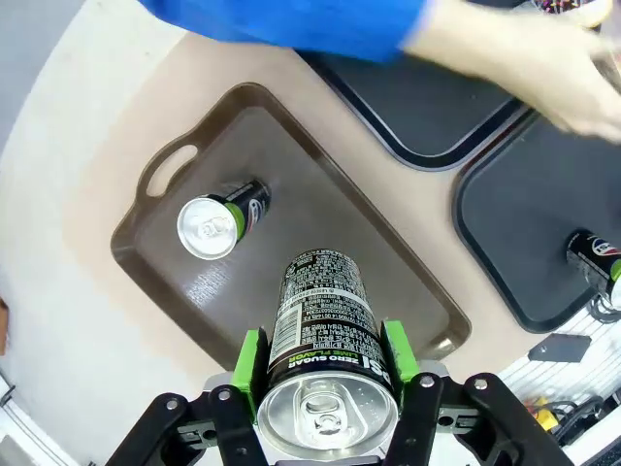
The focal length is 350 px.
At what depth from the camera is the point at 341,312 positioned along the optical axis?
0.134 meters

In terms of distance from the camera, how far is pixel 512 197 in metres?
0.347

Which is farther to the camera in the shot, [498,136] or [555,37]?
[498,136]

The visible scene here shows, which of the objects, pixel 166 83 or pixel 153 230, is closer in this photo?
pixel 166 83

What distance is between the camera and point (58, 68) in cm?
39.5

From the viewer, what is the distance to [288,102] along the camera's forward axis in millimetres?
346

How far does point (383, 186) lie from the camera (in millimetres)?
364

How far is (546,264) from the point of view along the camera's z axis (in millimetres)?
367

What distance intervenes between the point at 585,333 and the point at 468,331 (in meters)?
0.434

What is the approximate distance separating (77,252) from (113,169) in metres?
0.153

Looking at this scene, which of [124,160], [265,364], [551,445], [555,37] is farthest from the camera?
[124,160]

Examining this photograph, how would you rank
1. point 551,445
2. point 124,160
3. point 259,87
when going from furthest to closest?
point 124,160 → point 259,87 → point 551,445

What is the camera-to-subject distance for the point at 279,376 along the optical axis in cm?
10.8

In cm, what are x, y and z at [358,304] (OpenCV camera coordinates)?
(2.0, 2.8, 14.5)

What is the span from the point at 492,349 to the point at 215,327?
37.5 centimetres

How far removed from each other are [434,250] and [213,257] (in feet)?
0.789

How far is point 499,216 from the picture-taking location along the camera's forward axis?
357 mm

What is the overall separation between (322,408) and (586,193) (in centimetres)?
41.4

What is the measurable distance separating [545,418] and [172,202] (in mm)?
812

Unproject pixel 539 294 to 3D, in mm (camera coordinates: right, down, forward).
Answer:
(293, 73, 381)

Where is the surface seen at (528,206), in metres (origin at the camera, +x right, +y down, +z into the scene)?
(0.248, -0.036, 0.348)

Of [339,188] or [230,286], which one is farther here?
[230,286]

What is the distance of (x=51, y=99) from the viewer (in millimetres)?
413
